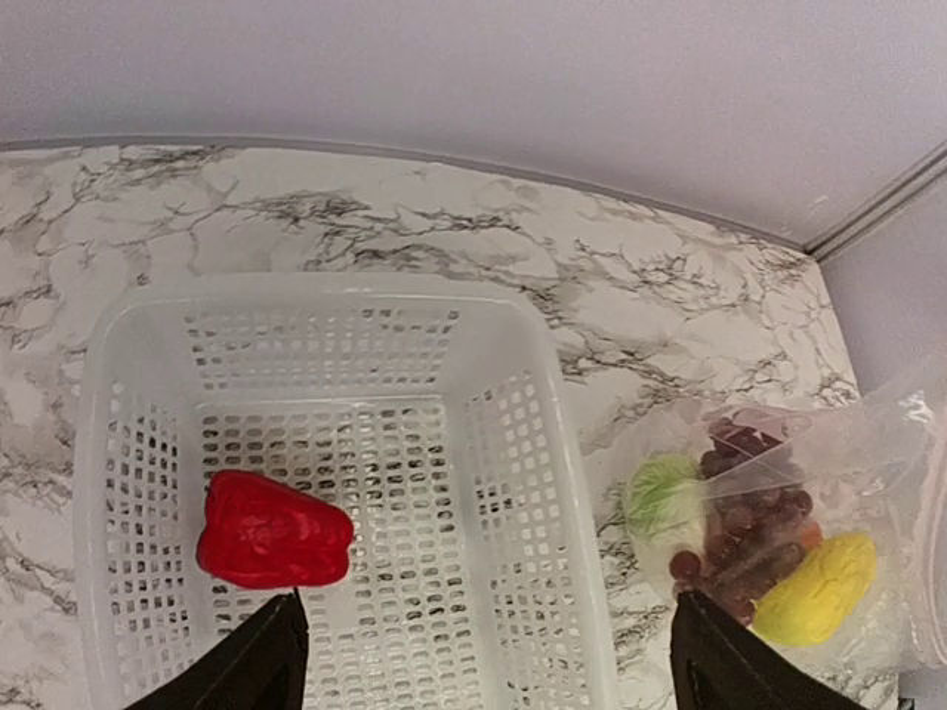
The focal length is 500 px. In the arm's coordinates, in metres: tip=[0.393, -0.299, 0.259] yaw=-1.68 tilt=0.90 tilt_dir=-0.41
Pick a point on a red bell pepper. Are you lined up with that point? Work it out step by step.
Red bell pepper: at (271, 536)
Spot straight below the gripper: (362, 585)
Gap right in the image: about -0.057 m
Gap up in the image: about 0.025 m
Image right, in the arm's axes = (cos(yaw), sin(yaw)) = (cos(-1.68), sin(-1.68)) = (-0.109, -0.994)
Image up, in the arm's axes = (-sin(yaw), cos(yaw)) = (0.994, -0.109)
Move = gap right * image right + gap up * image up = -0.057 * (-0.109, -0.994) + 0.025 * (0.994, -0.109) = (0.031, 0.054) m
Target = tip + move = (0.393, -0.299) + (0.031, 0.054) = (0.424, -0.245) m
Length of the move = sqrt(0.031^2 + 0.054^2) = 0.062 m
Lined up (within 0.02 m)? 0.062 >= 0.02, so no
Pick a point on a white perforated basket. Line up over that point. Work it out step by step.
White perforated basket: at (389, 395)
Spot straight below the gripper: (362, 585)
Gap right in the image: about 0.012 m
Gap up in the image: about 0.134 m
Image right, in the arm's axes = (cos(yaw), sin(yaw)) = (cos(-1.68), sin(-1.68)) = (-0.109, -0.994)
Image up, in the arm's axes = (-sin(yaw), cos(yaw)) = (0.994, -0.109)
Move = gap right * image right + gap up * image up = 0.012 * (-0.109, -0.994) + 0.134 * (0.994, -0.109) = (0.132, -0.027) m
Target = tip + move = (0.393, -0.299) + (0.132, -0.027) = (0.525, -0.326) m
Length of the move = sqrt(0.132^2 + (-0.027)^2) = 0.135 m
Lined up already (within 0.02 m)? 0.135 >= 0.02, so no
